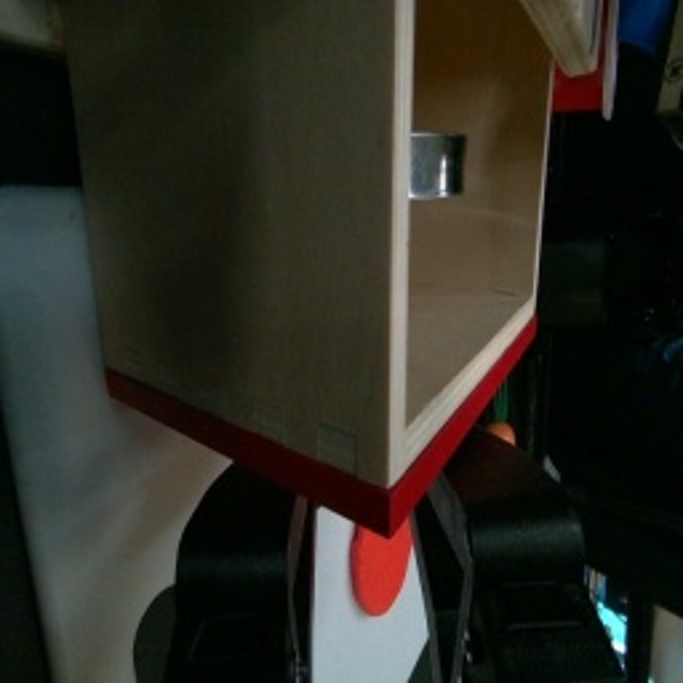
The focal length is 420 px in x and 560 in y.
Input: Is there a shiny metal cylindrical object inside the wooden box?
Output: Yes, a shiny metal cylindrical object is visible inside the box.
Input: Tell me the distance from the viewpoint to the point near <468, 270>. I need it in cm. Roughly is fine. Use a full sentence.
Output: The point near <468, 270> appears at a camera distance of 14 centimetres.
Input: Is the surface at <462, 116> or is the surface at <249, 30> the farther one from the camera? Use a full sentence.
Output: Looking at the surface at <462, 116> and the surface at <249, 30>, the one further back is the surface at <462, 116>.
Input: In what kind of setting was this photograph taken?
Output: The photograph appears to have been taken in a dimly lit indoor space.
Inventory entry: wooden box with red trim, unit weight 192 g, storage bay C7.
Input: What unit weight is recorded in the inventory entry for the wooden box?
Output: 192 g
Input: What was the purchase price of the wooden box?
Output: The photo cannot show its price.
